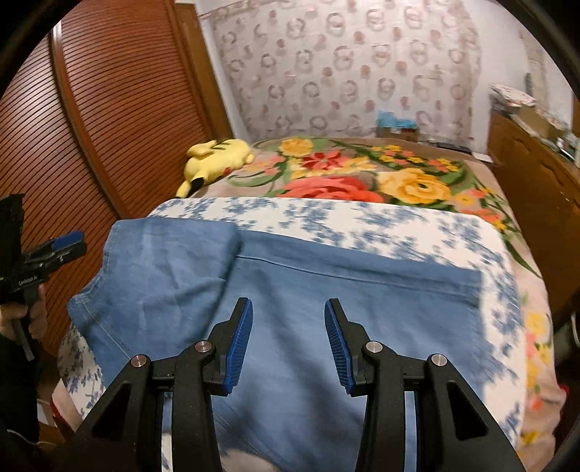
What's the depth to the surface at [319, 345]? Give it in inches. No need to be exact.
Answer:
8 inches
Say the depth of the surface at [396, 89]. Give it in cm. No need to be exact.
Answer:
125 centimeters
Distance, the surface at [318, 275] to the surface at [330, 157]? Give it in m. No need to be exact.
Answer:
0.93 meters
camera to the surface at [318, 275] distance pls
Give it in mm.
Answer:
265 millimeters
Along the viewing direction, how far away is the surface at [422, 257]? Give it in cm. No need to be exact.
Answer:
26 centimeters
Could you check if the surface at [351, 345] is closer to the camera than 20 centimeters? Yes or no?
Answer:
Yes
